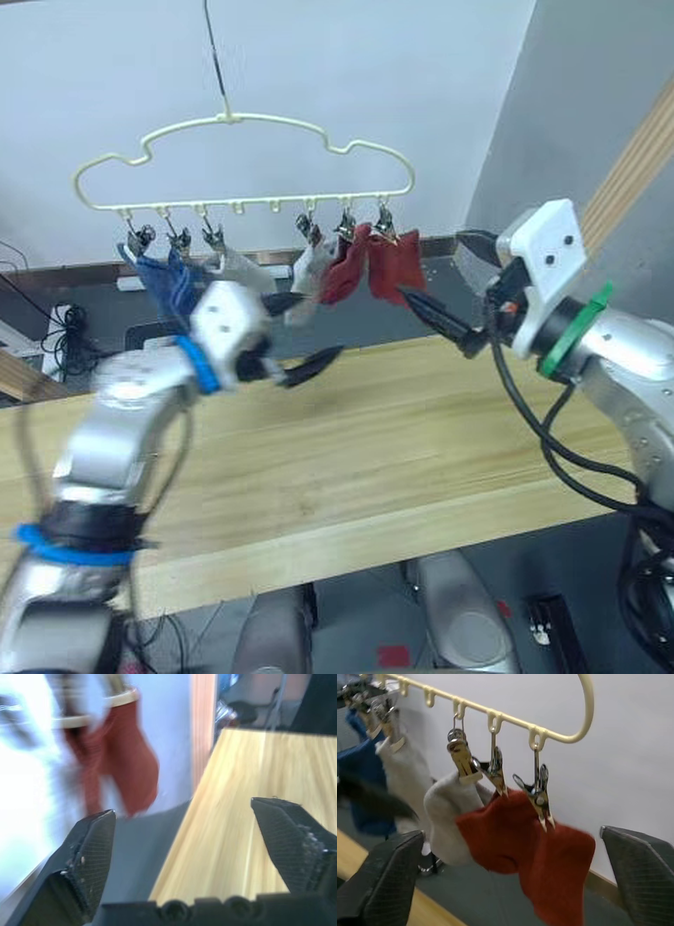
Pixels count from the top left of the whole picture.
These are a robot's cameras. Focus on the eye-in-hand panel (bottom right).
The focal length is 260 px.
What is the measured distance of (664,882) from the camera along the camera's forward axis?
0.07 meters

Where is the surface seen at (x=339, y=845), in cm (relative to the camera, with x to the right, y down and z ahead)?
(-26.0, 7.1, 38.3)

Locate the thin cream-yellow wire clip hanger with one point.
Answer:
[569,738]

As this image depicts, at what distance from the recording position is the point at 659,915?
0.07 meters

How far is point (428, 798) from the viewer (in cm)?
29.4

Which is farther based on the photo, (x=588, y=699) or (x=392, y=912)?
(x=588, y=699)

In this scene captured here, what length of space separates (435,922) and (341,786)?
8.06 inches

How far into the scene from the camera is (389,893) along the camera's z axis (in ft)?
0.22

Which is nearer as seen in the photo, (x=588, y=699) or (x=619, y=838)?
(x=619, y=838)

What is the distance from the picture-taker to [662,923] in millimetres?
70

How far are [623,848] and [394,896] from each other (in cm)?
7.7

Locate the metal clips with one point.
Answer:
(537, 794)

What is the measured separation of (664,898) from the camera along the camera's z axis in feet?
0.23

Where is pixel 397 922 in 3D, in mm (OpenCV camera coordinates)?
(-32, 36, 72)

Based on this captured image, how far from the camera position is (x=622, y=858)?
0.09 m

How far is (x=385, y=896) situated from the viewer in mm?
66

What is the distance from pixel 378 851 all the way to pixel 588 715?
173 mm
